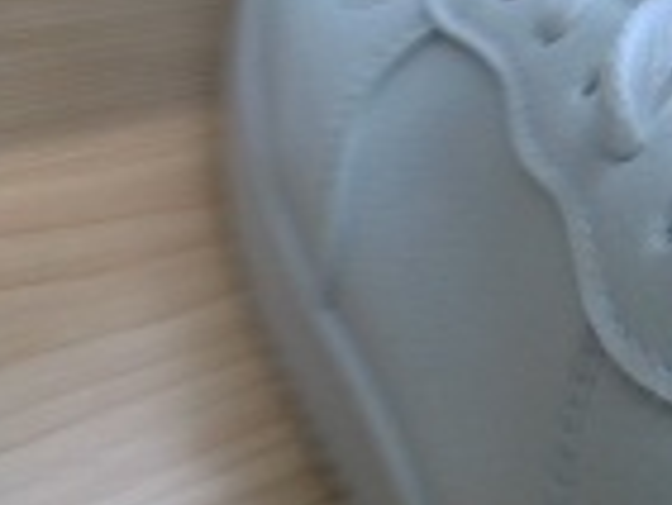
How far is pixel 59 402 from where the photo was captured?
0.582 ft

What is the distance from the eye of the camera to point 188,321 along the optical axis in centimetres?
19.8

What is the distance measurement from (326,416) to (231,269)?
0.043 meters

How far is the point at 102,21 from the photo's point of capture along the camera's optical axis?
0.799ft

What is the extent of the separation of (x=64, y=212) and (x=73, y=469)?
5.7 centimetres

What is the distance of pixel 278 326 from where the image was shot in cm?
19.4

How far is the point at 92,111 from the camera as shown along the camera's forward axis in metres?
0.224

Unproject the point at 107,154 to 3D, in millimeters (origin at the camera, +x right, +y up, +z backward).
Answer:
(-49, 21, -218)

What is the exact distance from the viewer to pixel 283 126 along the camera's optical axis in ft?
0.609

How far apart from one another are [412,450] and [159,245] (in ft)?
0.255

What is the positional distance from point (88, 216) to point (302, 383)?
2.22 inches

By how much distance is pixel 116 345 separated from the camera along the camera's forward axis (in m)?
0.189

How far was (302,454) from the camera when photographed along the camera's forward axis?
0.618ft

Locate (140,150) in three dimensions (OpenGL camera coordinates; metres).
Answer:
(-0.042, 0.022, -0.222)

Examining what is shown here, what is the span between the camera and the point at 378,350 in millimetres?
163

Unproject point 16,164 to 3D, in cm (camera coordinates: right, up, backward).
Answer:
(-6.6, 1.8, -20.8)

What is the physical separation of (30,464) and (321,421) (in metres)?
0.052
